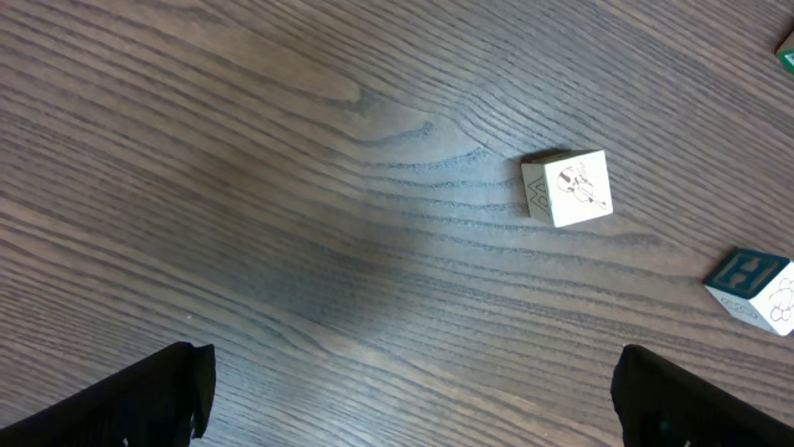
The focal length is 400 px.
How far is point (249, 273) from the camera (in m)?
0.21
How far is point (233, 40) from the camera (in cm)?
19.3
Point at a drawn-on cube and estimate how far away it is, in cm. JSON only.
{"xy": [748, 283], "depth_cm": 21.5}
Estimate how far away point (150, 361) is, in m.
0.08
